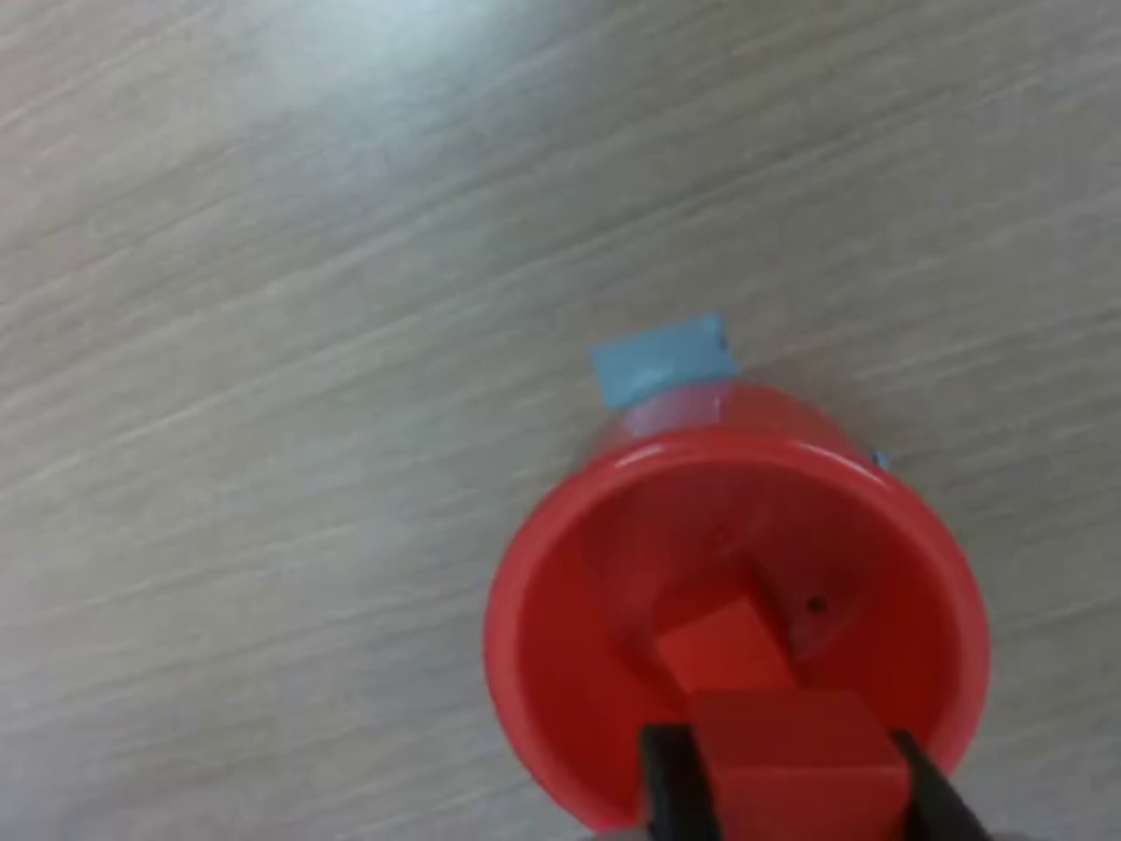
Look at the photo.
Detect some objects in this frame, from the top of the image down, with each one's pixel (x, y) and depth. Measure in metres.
1. blue tape piece: [631, 370], 0.269 m
2. red cup: [733, 489], 0.267 m

